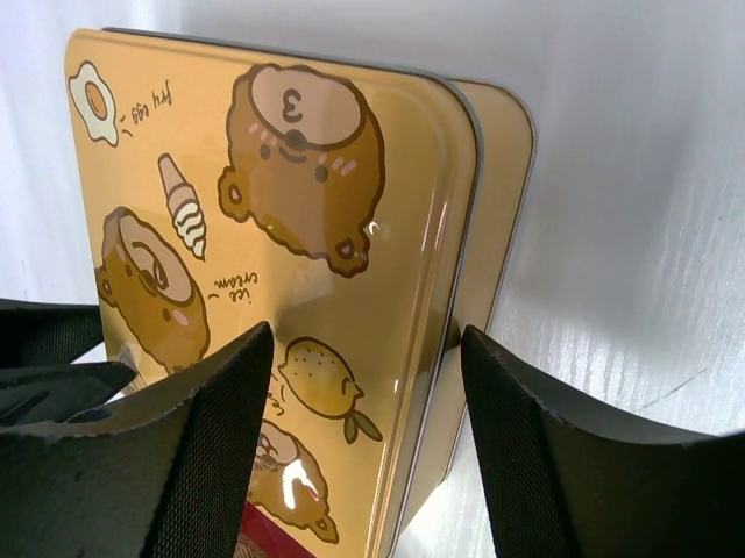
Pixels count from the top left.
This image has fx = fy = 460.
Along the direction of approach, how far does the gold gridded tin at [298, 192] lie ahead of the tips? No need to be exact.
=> 2 cm
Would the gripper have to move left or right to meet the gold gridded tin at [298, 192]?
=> left
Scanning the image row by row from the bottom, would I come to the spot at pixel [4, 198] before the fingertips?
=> no
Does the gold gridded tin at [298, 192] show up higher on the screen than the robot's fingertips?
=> yes
